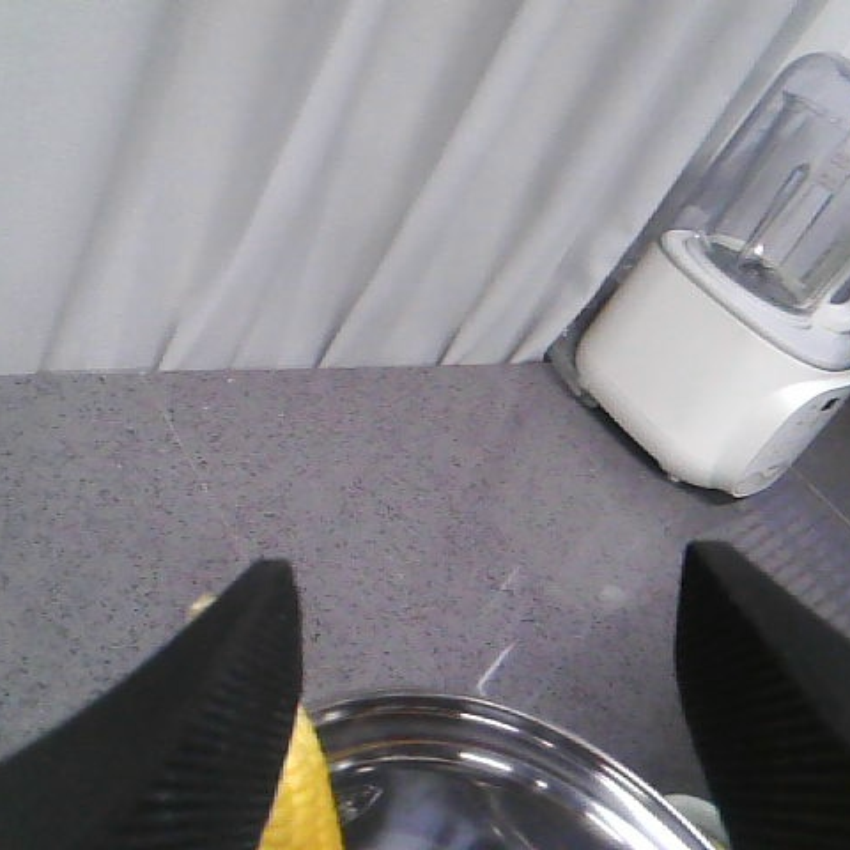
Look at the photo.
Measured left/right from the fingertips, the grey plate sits 1.9 cm left.
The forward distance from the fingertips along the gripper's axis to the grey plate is 16.2 cm.
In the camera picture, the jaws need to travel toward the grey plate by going down.
